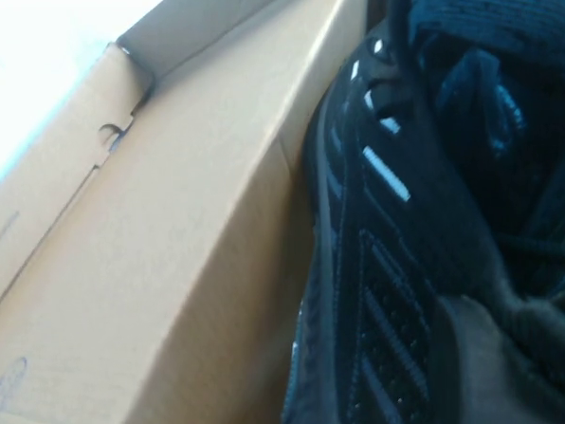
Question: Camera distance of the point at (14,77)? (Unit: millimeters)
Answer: I'd estimate 335 mm.

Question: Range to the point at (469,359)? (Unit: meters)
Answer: Roughly 0.084 m from the viewpoint.

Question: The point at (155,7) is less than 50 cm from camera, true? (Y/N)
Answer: Y

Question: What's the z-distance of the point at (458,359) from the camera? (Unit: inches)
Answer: I'd estimate 3.3 in.

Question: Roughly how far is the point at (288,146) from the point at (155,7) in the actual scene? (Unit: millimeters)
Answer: I get 202 mm.

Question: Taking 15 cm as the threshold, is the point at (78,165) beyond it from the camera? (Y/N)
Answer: Y

